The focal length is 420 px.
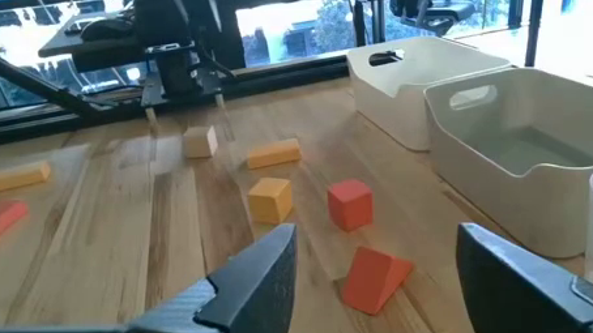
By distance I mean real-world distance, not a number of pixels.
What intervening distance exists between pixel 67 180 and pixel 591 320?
1.843 ft

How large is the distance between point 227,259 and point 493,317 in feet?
0.948

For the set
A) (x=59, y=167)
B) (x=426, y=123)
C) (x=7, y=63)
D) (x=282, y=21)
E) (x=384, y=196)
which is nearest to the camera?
(x=384, y=196)

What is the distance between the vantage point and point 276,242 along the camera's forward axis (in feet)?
0.307

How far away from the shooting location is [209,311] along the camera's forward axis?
64 mm

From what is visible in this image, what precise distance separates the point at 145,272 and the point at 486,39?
4.019 m

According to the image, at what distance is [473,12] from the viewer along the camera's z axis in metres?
3.238

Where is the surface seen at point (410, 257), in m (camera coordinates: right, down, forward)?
(0.088, 0.070, 0.317)

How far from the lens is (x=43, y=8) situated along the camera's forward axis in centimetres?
333.3

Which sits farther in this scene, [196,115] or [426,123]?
[196,115]

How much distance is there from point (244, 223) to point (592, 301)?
0.346 meters

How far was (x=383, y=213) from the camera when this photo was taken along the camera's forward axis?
375 millimetres

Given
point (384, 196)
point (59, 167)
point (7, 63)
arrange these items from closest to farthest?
1. point (384, 196)
2. point (59, 167)
3. point (7, 63)

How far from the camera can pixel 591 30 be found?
12.666 ft

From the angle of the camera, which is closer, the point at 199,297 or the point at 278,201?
the point at 199,297

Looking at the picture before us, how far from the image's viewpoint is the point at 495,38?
3703 millimetres

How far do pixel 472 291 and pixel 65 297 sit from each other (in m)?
0.335

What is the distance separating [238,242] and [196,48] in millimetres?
405

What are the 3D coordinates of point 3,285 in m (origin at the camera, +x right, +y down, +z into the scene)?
(-0.235, 0.096, 0.365)

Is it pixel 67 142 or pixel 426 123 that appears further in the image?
pixel 67 142

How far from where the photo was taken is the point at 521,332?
71mm

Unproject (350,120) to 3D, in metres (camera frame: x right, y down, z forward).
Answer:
(0.075, -0.062, 0.575)

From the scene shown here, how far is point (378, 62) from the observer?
2.018ft
